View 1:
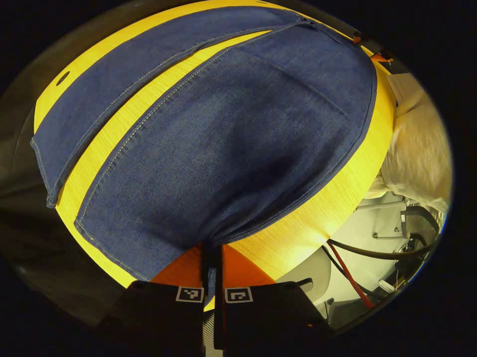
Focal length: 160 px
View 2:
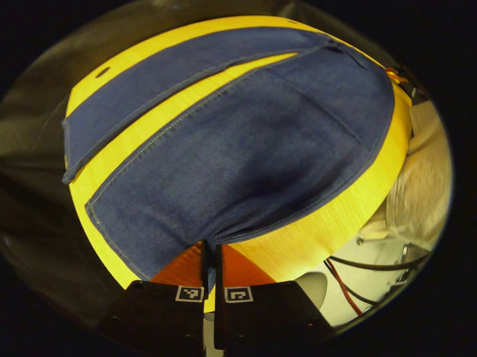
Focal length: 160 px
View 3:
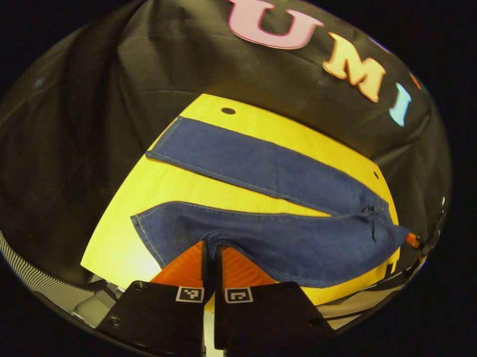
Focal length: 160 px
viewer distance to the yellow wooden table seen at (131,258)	15.7 centimeters
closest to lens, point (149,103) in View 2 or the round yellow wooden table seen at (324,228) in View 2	The round yellow wooden table seen at (324,228) in View 2
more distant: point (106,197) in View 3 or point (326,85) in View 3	Point (106,197) in View 3
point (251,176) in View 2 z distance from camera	13.6 centimeters
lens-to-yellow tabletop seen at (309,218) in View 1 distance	12.5 centimeters
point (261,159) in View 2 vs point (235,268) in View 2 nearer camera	Point (235,268) in View 2
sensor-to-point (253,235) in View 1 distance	12.1 centimeters
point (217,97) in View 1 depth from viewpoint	12.1 centimeters
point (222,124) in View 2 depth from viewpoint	14.2 centimeters
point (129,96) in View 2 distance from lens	15.7 centimeters
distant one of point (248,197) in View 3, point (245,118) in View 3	Point (245,118) in View 3
